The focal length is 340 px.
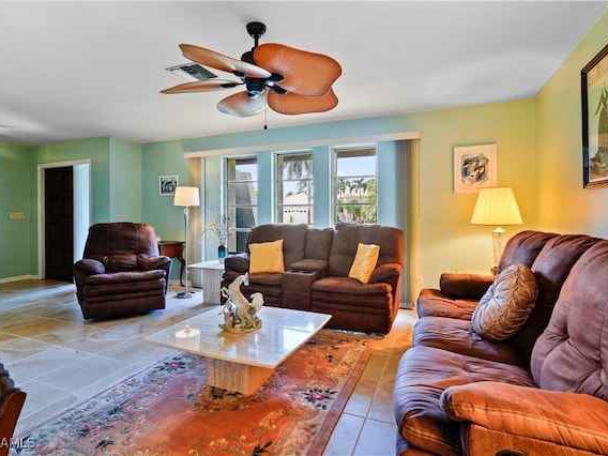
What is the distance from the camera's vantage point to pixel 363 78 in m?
3.15

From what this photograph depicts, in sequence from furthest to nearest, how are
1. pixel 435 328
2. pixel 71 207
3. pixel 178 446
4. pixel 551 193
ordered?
1. pixel 71 207
2. pixel 551 193
3. pixel 435 328
4. pixel 178 446

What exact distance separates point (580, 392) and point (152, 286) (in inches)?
152

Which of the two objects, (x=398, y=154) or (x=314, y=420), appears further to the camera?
(x=398, y=154)

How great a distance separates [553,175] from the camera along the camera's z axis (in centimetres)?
312

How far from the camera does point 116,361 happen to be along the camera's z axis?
8.68 ft

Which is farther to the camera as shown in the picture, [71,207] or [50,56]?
[71,207]

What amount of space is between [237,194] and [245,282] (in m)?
3.20

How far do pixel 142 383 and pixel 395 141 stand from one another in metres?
3.67

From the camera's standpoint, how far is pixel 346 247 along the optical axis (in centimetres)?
395

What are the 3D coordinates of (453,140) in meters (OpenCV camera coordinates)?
(1.78, -1.04, 4.03)

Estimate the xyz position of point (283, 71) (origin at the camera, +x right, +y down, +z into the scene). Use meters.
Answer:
(-0.12, -0.88, 1.90)

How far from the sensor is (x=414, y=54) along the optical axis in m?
2.67

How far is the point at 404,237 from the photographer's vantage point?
13.7ft

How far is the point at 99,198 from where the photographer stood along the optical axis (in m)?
5.54

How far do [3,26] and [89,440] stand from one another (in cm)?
267

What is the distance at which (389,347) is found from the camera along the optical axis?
297 centimetres

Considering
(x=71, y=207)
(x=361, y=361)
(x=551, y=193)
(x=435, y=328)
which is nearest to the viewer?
(x=435, y=328)

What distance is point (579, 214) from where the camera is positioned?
2.58m

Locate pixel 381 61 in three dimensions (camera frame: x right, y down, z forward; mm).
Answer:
(644, -1378, 2799)

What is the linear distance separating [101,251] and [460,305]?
4.17 meters

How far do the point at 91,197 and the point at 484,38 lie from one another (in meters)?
5.84

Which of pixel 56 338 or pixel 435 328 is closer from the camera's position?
pixel 435 328
